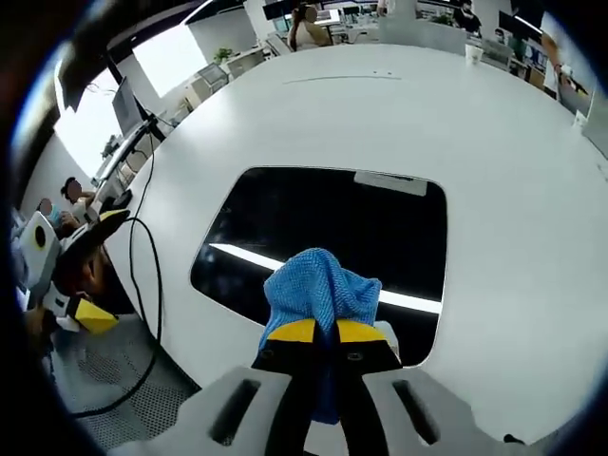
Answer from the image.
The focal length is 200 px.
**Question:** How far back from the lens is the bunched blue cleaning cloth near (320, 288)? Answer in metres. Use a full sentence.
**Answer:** Seen from the camera, the bunched blue cleaning cloth near (320, 288) lies at a depth of 0.108 metres.

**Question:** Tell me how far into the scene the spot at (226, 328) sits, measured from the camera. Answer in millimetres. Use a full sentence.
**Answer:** Relative to the camera, the spot at (226, 328) sits at a depth of 145 millimetres.

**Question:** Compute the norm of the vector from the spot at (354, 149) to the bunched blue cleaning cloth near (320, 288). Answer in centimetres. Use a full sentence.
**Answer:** The 3D distance between the spot at (354, 149) and the bunched blue cleaning cloth near (320, 288) comes to 16.9 centimetres.

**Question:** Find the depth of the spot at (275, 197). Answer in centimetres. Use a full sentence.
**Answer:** From where the picture was taken, the spot at (275, 197) is about 19.8 centimetres away.

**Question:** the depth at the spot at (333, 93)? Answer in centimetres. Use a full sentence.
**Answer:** From the lens, the spot at (333, 93) is about 31.5 centimetres away.

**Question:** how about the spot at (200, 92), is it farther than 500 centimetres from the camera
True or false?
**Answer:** false

